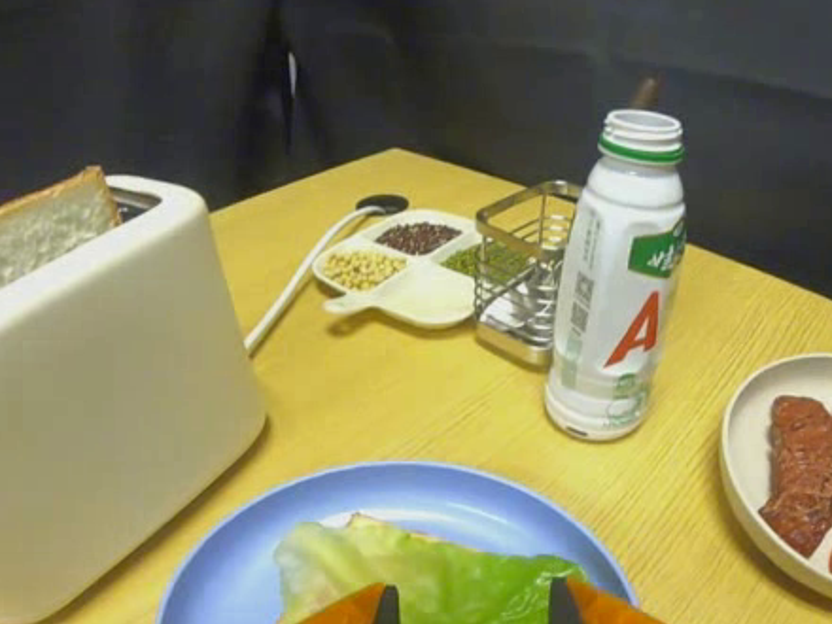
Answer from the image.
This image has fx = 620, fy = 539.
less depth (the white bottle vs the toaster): the toaster
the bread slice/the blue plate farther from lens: the blue plate
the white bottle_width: 5.8 centimeters
